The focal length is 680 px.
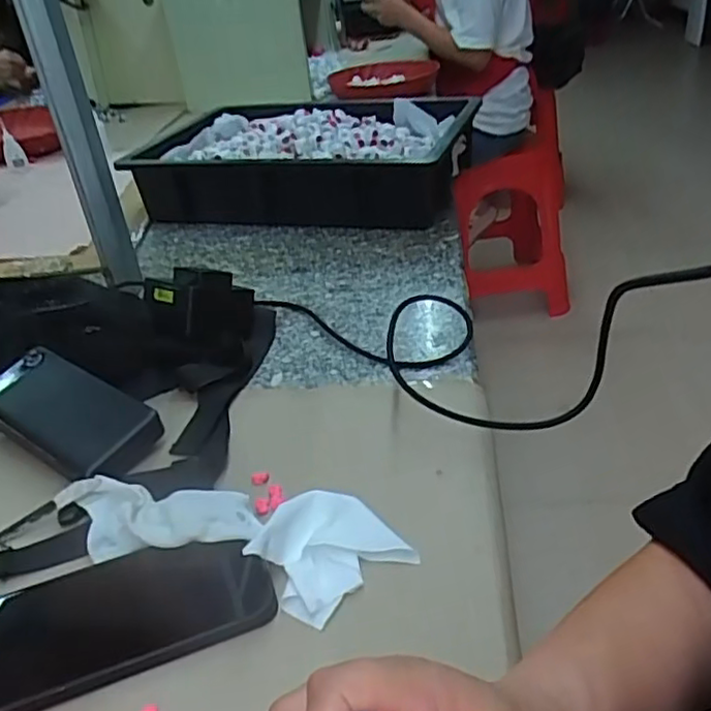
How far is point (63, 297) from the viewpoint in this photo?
2.061 ft

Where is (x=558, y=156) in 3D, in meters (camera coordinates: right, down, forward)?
(0.829, -0.812, 2.758)

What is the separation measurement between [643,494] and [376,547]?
1149 millimetres

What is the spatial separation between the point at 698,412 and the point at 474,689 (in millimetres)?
1369

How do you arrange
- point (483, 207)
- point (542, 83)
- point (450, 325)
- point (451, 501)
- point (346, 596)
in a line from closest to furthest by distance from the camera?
point (346, 596)
point (451, 501)
point (450, 325)
point (483, 207)
point (542, 83)

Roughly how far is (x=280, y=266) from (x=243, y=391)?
0.277 metres

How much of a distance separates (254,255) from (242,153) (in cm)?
16.5

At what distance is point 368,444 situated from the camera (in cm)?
49.0

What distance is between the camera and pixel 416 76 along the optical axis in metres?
1.468

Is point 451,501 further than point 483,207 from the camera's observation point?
No

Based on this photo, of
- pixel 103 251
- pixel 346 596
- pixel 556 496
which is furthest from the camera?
pixel 556 496

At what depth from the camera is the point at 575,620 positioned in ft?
1.085

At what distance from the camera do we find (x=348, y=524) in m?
0.414

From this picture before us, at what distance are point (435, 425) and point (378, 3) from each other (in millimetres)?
1675

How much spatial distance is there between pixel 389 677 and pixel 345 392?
332 mm

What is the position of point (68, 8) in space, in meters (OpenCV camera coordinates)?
(-0.640, -0.774, 1.508)

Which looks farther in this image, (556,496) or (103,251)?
(556,496)

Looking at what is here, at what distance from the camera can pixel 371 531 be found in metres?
0.408

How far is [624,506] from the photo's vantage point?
137.1cm

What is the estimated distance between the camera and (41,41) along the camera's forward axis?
0.620 m

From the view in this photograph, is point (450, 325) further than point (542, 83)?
No

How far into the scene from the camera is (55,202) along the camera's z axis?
109.4cm

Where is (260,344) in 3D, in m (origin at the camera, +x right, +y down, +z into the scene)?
(-0.089, -0.010, 0.635)
